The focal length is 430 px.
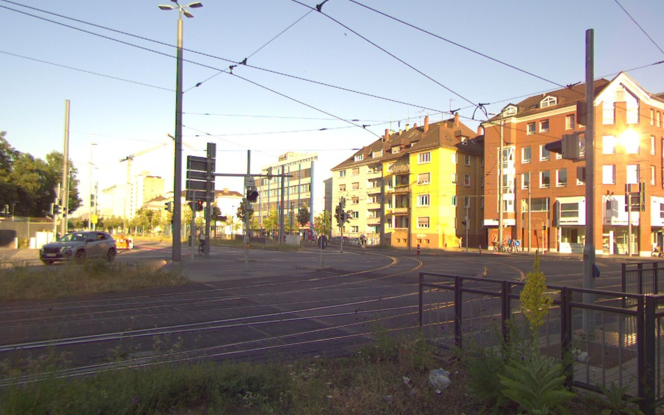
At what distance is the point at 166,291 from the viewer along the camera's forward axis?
992 centimetres

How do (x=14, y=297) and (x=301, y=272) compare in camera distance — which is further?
(x=301, y=272)

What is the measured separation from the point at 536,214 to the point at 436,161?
16.8m

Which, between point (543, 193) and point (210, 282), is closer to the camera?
point (210, 282)

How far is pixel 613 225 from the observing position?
5345 cm

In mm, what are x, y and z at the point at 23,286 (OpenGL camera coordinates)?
(-7404, -1825, -10085)

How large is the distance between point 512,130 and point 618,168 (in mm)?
13023

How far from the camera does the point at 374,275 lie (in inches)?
571

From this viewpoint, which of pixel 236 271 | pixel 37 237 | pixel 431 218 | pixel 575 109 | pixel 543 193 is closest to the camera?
pixel 575 109

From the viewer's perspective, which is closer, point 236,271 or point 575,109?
point 575,109

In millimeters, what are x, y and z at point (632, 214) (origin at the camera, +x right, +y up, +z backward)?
(33518, -718, -49834)

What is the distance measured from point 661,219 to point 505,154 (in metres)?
18.2

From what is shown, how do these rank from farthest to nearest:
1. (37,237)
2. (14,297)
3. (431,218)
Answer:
(431,218), (37,237), (14,297)

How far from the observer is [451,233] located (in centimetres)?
6807

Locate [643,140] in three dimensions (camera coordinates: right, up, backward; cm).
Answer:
(3478, 723, -5017)

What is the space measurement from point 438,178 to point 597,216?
72.5 ft

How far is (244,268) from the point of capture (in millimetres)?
15948

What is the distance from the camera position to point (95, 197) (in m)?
36.5

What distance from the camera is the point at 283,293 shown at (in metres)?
9.83

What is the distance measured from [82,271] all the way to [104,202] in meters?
27.4

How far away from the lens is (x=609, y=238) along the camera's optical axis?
5343 cm

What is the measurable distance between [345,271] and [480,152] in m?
62.8

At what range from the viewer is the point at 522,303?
9.37 metres
